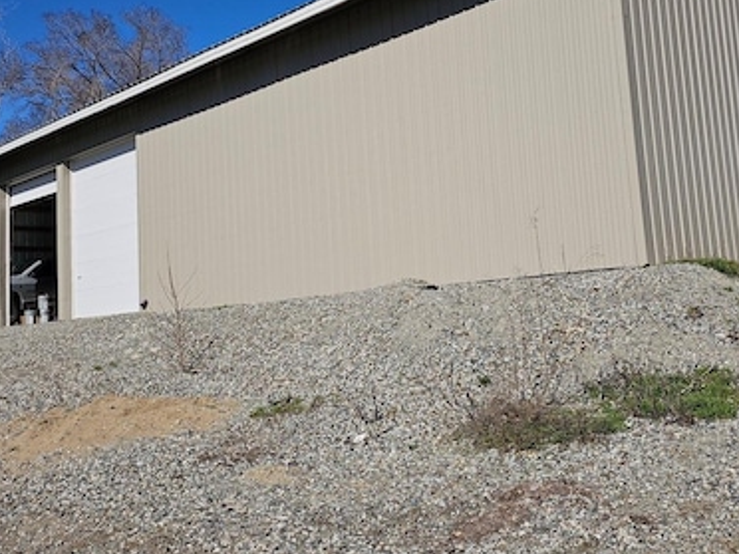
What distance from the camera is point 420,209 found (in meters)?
12.9

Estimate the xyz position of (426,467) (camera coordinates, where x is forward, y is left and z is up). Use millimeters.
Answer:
(6414, -396, -1309)

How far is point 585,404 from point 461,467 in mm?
1449

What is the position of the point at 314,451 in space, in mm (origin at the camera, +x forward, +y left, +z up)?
(7259, 419, -1350)

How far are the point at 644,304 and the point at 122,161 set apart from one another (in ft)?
43.9

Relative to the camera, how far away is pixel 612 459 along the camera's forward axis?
5.86m

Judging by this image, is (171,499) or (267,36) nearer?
(171,499)

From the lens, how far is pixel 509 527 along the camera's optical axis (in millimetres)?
5059

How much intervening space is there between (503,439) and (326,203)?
8.29 m

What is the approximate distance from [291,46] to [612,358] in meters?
9.12

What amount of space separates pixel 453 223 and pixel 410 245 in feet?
2.89

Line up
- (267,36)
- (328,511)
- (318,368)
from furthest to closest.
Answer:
(267,36) → (318,368) → (328,511)

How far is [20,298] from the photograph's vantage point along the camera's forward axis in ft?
80.6

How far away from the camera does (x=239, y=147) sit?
16168mm

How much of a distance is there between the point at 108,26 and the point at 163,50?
2956mm

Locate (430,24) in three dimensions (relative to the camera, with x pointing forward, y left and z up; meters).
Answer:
(12.72, -0.86, 3.58)

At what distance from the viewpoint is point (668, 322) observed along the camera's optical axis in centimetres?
867

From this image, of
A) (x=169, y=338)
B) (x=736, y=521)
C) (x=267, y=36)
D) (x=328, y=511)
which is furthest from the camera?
(x=267, y=36)

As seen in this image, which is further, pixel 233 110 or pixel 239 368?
pixel 233 110

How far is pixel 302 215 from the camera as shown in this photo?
1486cm

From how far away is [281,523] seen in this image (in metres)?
5.75

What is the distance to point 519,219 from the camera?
11.7 meters

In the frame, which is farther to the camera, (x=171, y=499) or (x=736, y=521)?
(x=171, y=499)
